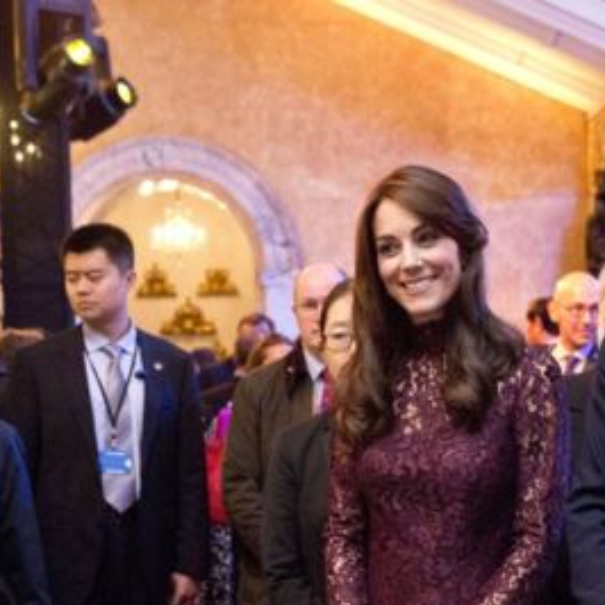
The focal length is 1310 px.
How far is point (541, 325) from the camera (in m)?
8.133
